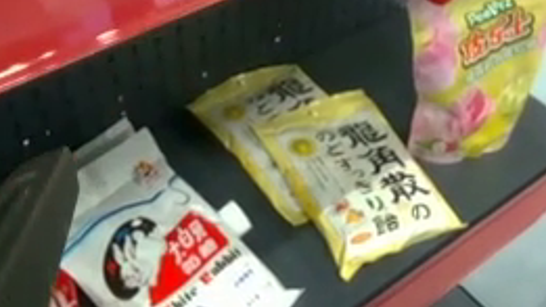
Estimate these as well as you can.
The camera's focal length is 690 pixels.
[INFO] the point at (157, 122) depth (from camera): 28.3 in.
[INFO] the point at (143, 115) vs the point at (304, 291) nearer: The point at (304, 291).
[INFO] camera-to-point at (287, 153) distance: 26.2 in.
